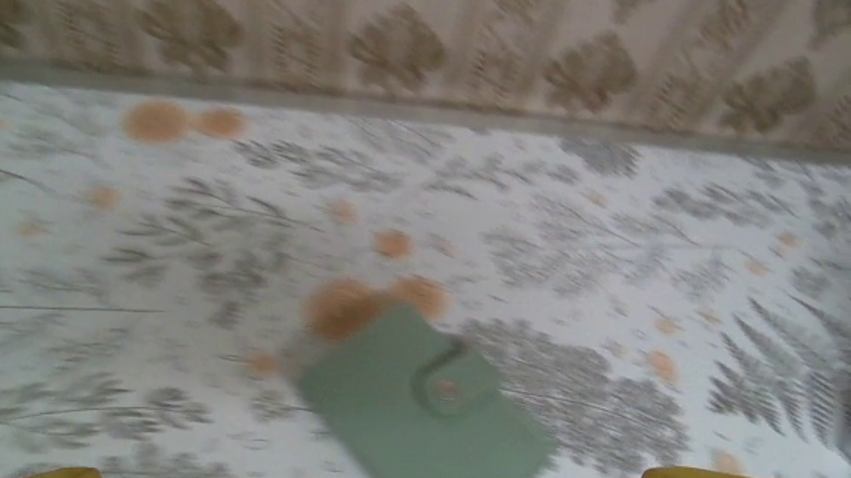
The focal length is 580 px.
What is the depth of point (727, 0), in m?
0.362
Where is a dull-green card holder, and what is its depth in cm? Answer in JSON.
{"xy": [404, 395], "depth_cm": 26.9}
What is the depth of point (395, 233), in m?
0.347
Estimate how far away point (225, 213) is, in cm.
33.9
